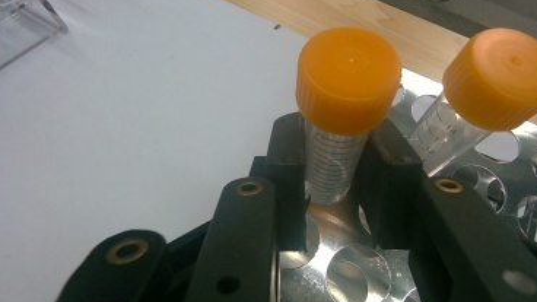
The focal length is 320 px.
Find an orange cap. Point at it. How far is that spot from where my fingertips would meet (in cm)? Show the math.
Where the fingertips would meet: pixel (332, 161), depth ~ 11.2 cm
Orange cap: pixel (502, 76), depth ~ 6.2 cm
Ahead = object depth - fingertip depth = 6.2 - 11.2 = -5.0 cm
Right of the fingertips ~ 3.0 cm
Down from the fingertips ~ -2.0 cm
Distance = sqrt(ahead**2 + right**2 + down**2) = sqrt((-5.0)**2 + 3.0**2 + (-2.0)**2) = 6.2 cm
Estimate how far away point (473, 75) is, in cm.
6.4
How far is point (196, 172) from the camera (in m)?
0.19
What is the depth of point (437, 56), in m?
0.27
